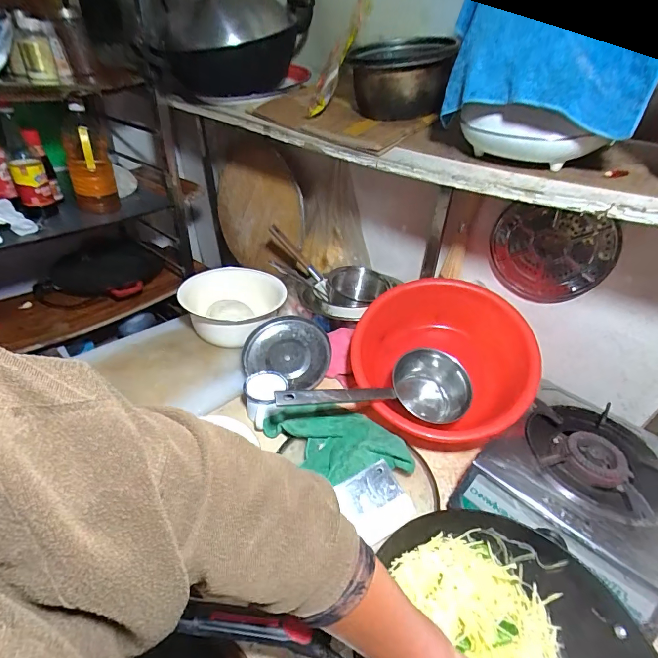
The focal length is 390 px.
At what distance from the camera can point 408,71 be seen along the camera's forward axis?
2.187 feet

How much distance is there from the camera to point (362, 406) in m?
0.83

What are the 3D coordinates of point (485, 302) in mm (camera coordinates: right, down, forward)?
(330, -57, 823)

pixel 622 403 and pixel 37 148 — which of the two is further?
pixel 37 148

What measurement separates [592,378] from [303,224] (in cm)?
88.3

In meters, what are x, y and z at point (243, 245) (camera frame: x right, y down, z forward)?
(-0.302, -0.294, 1.378)

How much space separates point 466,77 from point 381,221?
591 mm

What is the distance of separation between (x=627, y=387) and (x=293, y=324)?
76.9 cm

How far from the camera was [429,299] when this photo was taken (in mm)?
879

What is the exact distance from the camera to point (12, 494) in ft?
0.53

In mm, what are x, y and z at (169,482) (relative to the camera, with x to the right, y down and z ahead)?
(-93, 89, 227)

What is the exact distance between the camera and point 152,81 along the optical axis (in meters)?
1.04

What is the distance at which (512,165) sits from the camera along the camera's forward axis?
0.62m

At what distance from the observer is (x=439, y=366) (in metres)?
0.80

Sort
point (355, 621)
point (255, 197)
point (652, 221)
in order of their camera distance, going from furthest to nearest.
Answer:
point (255, 197), point (652, 221), point (355, 621)

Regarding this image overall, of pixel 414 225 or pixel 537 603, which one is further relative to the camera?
pixel 414 225

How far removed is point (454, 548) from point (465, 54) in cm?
67.1

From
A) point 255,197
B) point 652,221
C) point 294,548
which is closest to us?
point 294,548

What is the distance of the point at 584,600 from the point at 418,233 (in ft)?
2.98

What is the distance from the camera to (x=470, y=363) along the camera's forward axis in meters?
0.88

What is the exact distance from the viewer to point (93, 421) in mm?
187

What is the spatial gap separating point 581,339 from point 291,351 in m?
0.66

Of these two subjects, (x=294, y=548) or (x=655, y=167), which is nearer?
(x=294, y=548)
